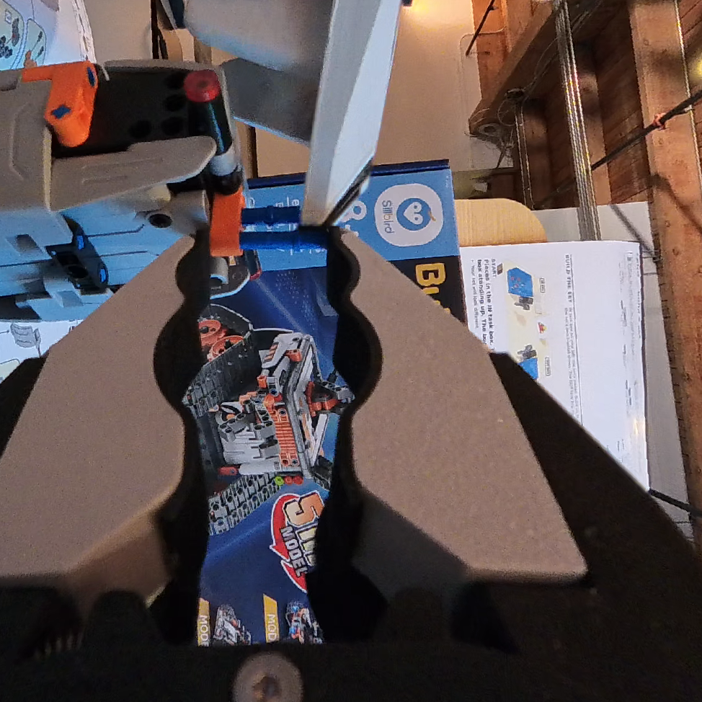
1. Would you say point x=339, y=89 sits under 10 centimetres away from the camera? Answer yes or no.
No.
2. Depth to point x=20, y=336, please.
23.4 centimetres.
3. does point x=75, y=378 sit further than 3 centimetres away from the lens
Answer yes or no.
Yes.
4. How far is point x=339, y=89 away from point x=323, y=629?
32.6 centimetres.
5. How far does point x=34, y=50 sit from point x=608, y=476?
26.4 centimetres.
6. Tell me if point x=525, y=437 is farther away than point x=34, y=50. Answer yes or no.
No.
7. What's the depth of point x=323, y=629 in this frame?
37.0 centimetres.
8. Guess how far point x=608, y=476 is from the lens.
8.1 centimetres.
